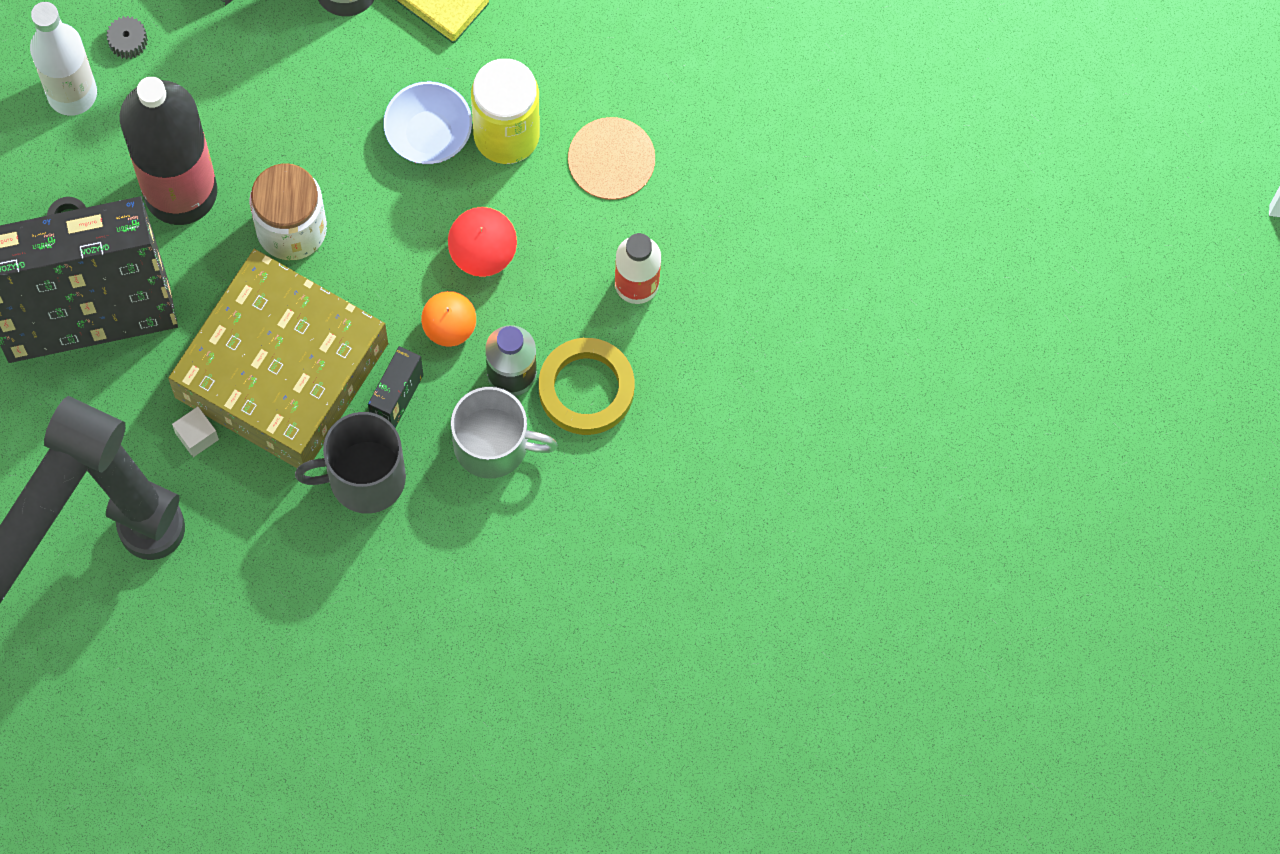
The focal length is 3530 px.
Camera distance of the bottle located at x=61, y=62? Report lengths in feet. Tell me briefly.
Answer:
Roughly 13.3 ft.
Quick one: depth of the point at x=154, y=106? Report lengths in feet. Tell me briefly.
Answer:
The depth is 12.8 ft.
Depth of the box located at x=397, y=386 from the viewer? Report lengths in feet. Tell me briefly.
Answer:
Close to 13.3 ft.
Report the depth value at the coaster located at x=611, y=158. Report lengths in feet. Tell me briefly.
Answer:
It's 13.8 ft away.
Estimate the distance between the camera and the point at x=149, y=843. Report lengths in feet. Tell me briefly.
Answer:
It's about 13.0 ft away.
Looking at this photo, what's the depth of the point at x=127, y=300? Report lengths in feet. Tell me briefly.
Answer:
About 13.1 ft from the camera.
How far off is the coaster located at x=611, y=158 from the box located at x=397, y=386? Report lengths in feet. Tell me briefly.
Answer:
It's about 1.3 ft.
